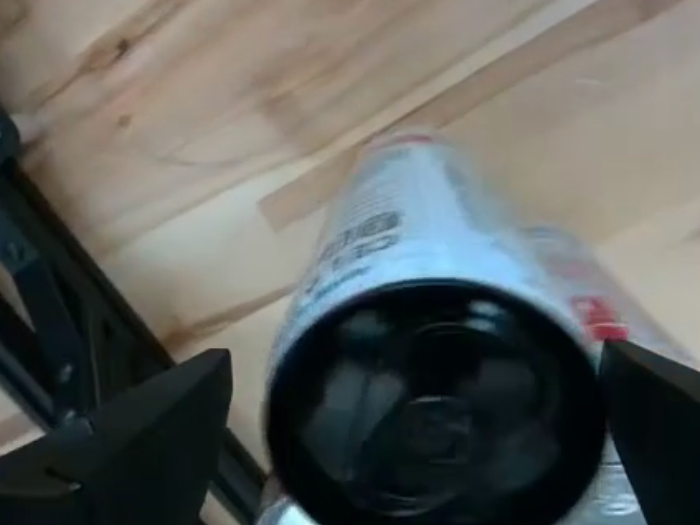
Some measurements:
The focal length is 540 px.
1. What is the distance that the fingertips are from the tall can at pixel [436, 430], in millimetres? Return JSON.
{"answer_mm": 24}
